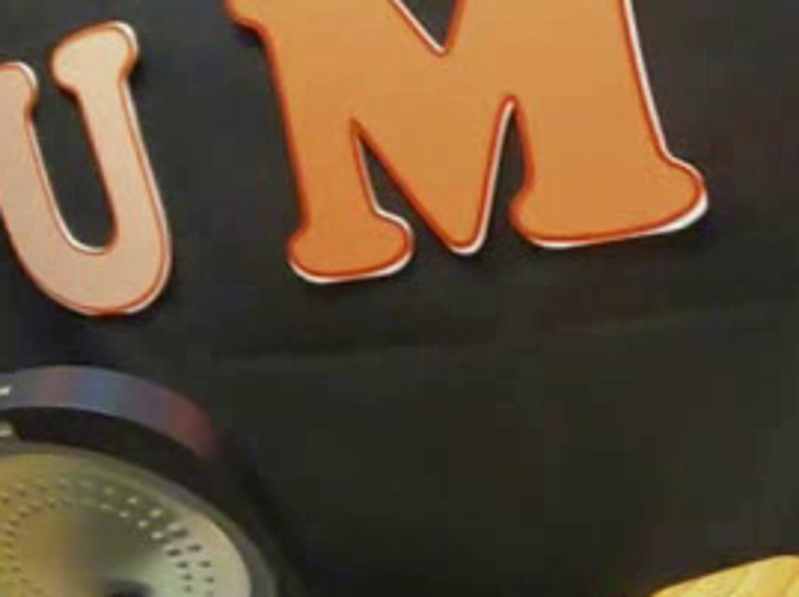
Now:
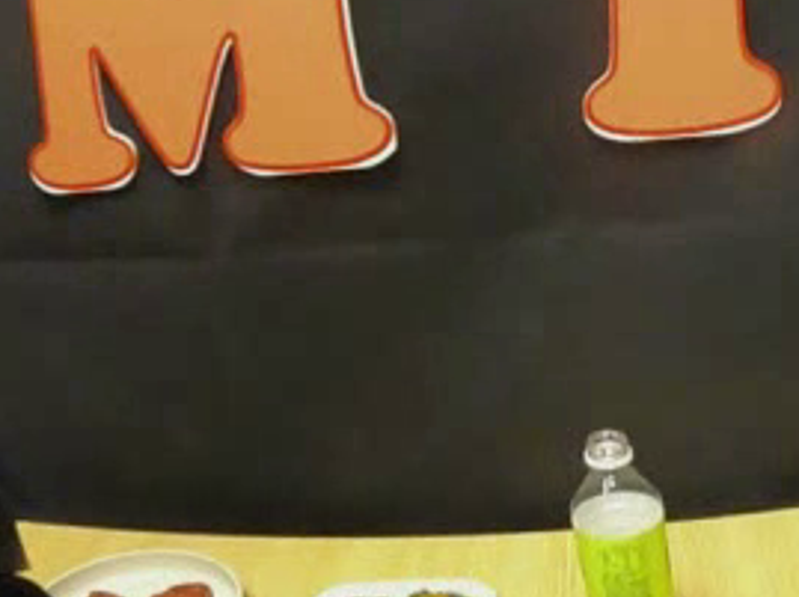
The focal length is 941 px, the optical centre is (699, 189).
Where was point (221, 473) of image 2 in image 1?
[539, 565]
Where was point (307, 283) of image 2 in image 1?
[618, 355]
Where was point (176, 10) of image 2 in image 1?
[446, 74]
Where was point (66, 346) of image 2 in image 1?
[340, 435]
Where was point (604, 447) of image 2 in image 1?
out of view
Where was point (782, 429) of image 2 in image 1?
out of view
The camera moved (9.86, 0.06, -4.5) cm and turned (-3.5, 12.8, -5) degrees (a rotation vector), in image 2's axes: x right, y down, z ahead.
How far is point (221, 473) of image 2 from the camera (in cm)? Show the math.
Same point in image 1: (539, 565)
Lens distortion: too large to triangulate
Depth ≈ 79.3 cm
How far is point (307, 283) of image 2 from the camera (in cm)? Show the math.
Same point in image 1: (618, 355)
Lens distortion: too large to triangulate
Depth ≈ 75.9 cm
